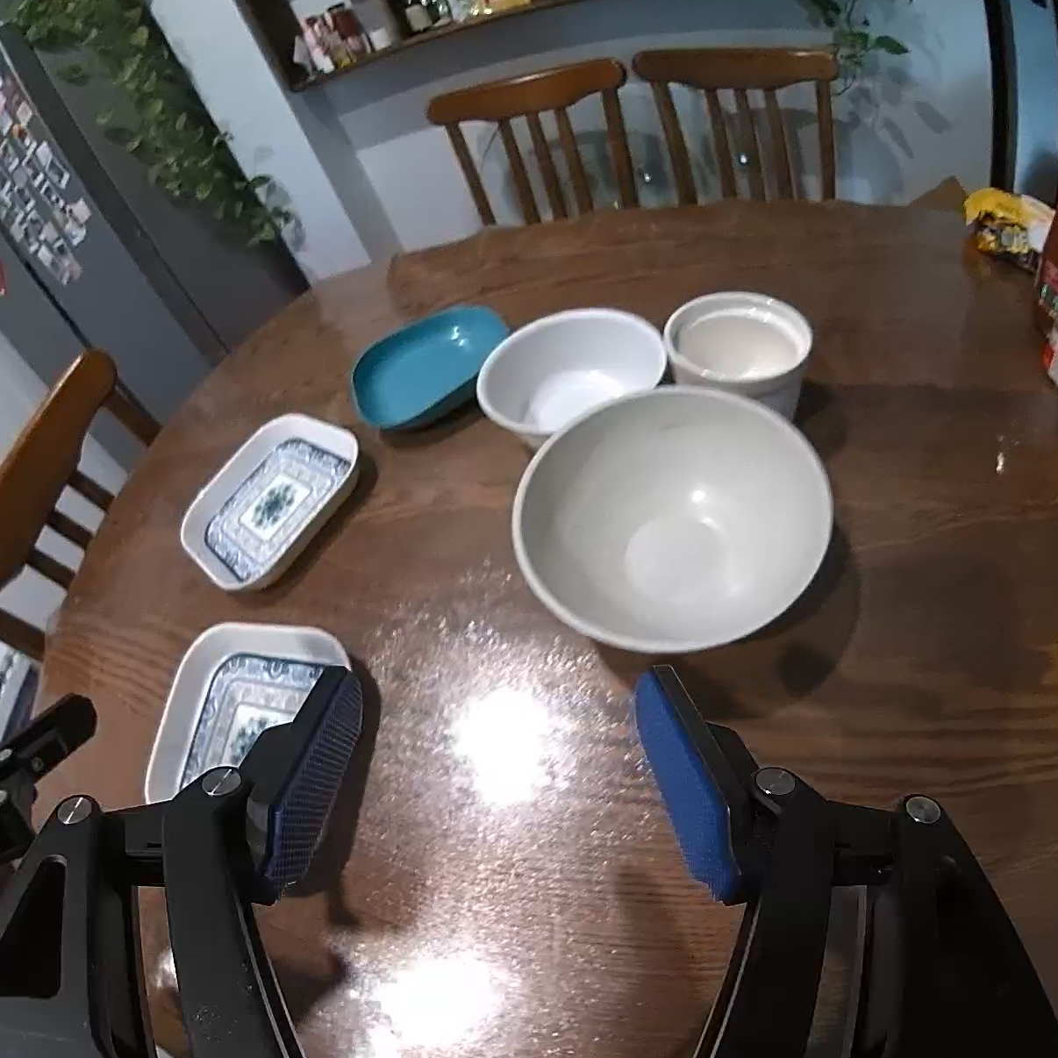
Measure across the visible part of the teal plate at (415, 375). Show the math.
True span ≈ 13.4 cm
Edges: (355, 405), (507, 330)
Span in the image = sqrt((507 - 355)^2 + (405 - 330)^2) = 169 px
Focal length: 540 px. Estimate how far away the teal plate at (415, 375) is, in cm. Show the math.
Distance = focal length * true span / span in the image = 540 * 13.4 / 169 = 42.8 cm
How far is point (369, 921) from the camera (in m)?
0.206
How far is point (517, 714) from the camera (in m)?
0.251
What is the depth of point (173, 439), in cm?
55.9
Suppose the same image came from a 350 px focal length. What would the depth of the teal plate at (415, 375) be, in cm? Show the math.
Distance = focal length * true span / span in the image = 350 * 13.4 / 169 = 27.8 cm
